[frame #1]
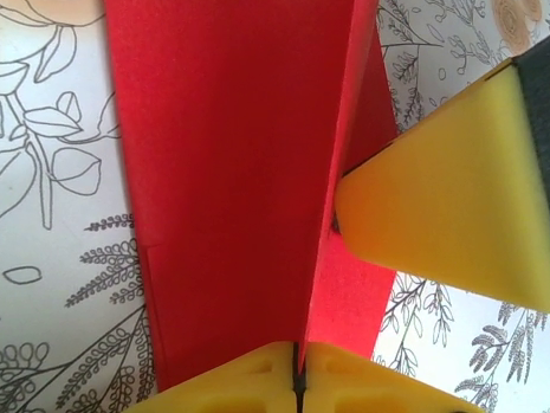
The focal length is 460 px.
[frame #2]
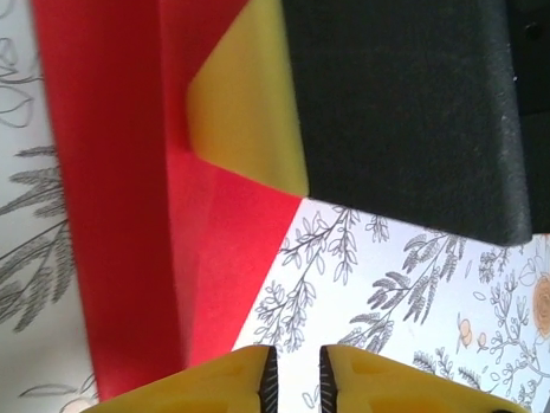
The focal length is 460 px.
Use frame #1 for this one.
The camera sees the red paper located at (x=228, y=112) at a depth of eleven centimetres.
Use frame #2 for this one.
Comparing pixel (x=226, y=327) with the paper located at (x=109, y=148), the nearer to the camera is the paper located at (x=109, y=148).
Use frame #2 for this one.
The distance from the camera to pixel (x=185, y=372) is eight centimetres.
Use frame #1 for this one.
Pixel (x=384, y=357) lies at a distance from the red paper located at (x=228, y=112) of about eight centimetres.
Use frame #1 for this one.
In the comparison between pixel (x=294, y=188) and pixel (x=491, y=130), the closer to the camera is pixel (x=491, y=130).
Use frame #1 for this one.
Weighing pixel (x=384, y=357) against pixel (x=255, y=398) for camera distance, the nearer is pixel (x=255, y=398).
